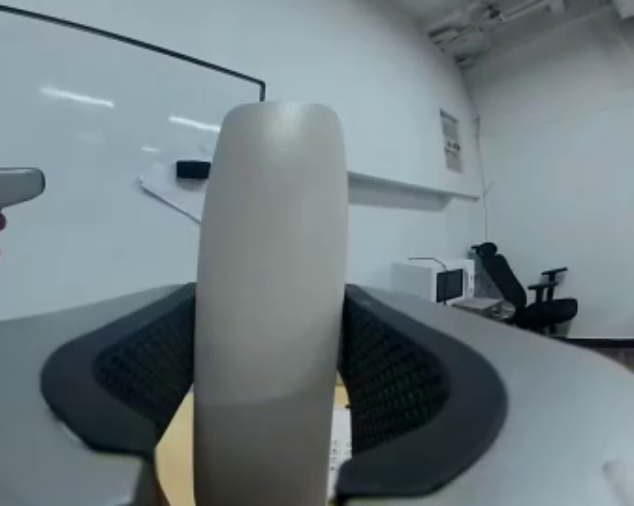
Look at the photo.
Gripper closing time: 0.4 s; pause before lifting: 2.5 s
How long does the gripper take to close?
The gripper takes 0.4 s to close.
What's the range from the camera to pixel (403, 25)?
1.959 meters.
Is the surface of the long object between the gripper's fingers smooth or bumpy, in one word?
Smooth
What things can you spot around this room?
whiteboard, paper, microwave, chair, gripper, long pale object
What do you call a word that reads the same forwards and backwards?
A word that reads the same both ways is called a palindrome.
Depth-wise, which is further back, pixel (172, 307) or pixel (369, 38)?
Pixel (369, 38).
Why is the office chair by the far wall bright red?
The office chair by the far wall is actually black.
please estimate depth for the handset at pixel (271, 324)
0.087 meters.
